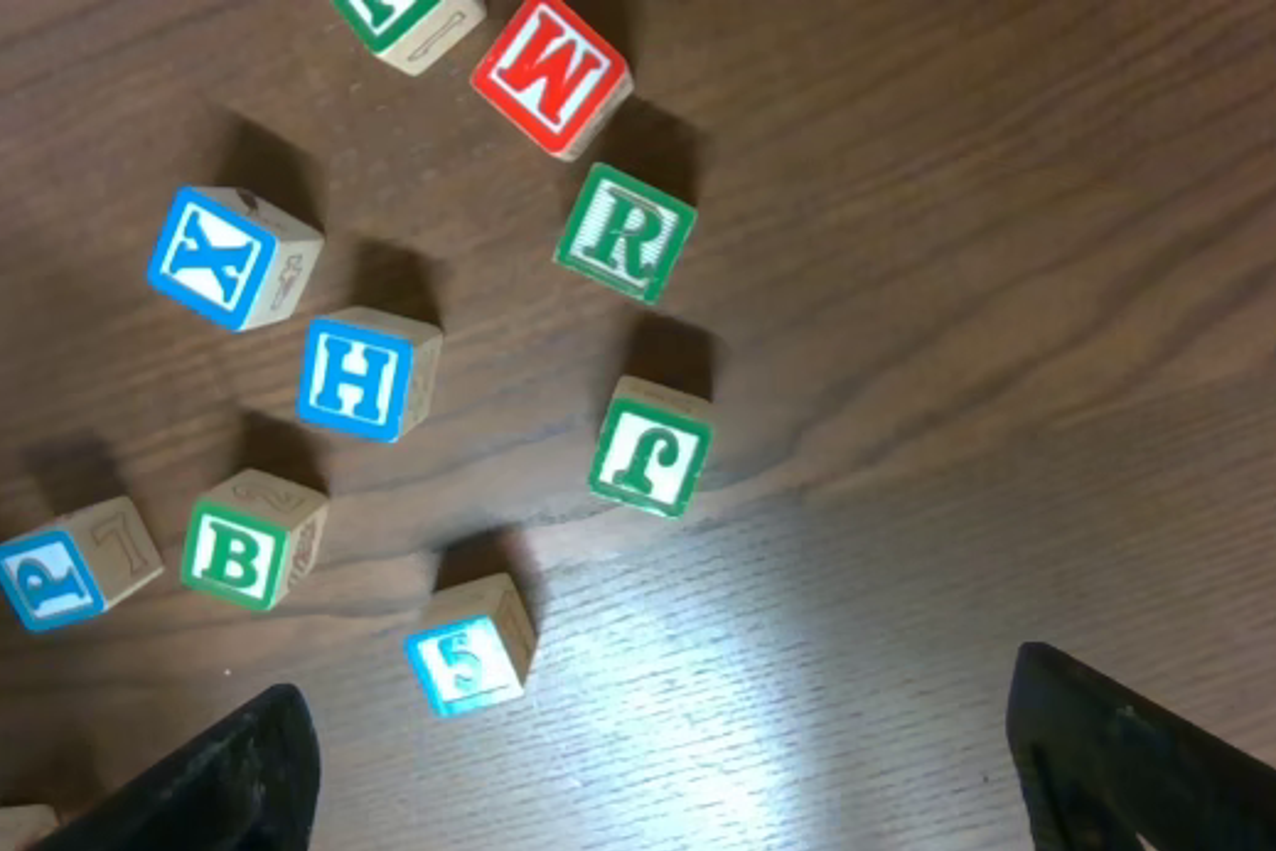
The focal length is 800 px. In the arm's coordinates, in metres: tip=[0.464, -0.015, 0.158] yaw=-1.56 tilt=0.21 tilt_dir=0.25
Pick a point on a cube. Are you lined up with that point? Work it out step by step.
Cube: at (259, 517)
Spot straight below the gripper: (662, 457)
Gap right in the image ≈ -0.121 m
Gap up in the image ≈ -0.022 m
Image right, in the arm's axes = (cos(yaw), sin(yaw)) = (cos(-1.56), sin(-1.56)) = (0.011, -1.000)
Image up, in the arm's axes = (-sin(yaw), cos(yaw)) = (1.000, 0.011)
Move = gap right × image right + gap up × image up = -0.121 × (0.011, -1.000) + (-0.022) × (1.000, 0.011) = (-0.023, 0.121) m
Target = tip + move = (0.464, -0.015) + (-0.023, 0.121) = (0.441, 0.106) m
Length of the move = √((-0.023)² + 0.121²) = 0.123 m
Lined up (within 0.02 m)? 0.123 ≥ 0.02, so no
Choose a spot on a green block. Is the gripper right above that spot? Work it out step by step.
Green block: at (630, 225)
Spot straight below the gripper: (662, 457)
Gap right in the image ≈ -0.009 m
Gap up in the image ≈ 0.064 m
Image right, in the arm's axes = (cos(yaw), sin(yaw)) = (cos(-1.56), sin(-1.56)) = (0.011, -1.000)
Image up, in the arm's axes = (-sin(yaw), cos(yaw)) = (1.000, 0.011)
Move = gap right × image right + gap up × image up = -0.009 × (0.011, -1.000) + 0.064 × (1.000, 0.011) = (0.064, 0.010) m
Target = tip + move = (0.464, -0.015) + (0.064, 0.010) = (0.528, -0.005) m
Length of the move = √(0.064² + 0.010²) = 0.065 m
Lined up (within 0.02 m)? 0.065 ≥ 0.02, so no
